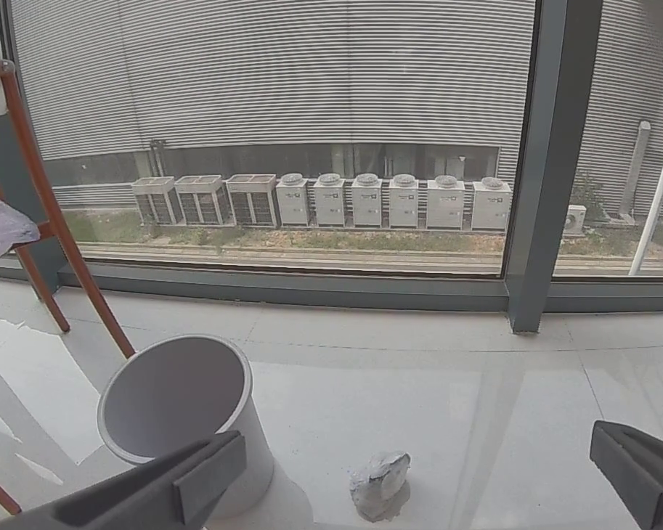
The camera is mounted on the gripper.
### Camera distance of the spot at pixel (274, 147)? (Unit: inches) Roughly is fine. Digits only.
35

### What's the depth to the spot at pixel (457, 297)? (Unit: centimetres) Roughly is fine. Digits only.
91

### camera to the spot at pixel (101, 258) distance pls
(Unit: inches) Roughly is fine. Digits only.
48

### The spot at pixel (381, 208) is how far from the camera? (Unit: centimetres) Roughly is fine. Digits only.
92

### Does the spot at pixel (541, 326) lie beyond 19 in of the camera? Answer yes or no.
Yes.

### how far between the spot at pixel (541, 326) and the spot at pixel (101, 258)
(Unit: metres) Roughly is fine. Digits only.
1.36

